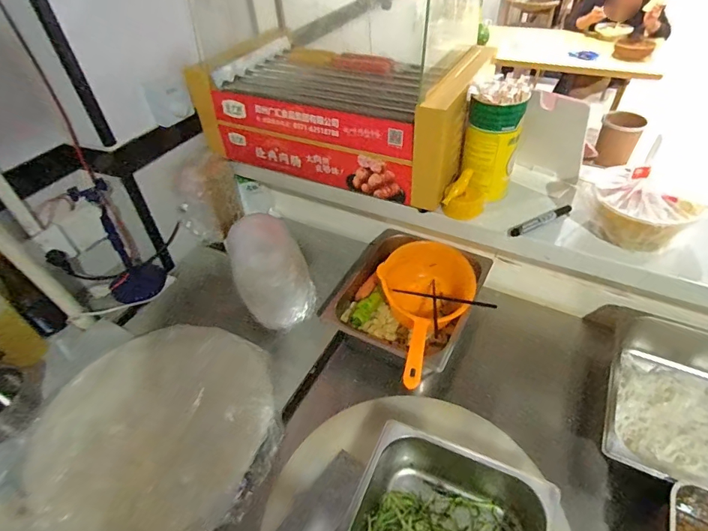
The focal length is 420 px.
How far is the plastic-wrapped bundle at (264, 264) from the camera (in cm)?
86.4
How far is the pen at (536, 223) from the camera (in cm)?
77.8
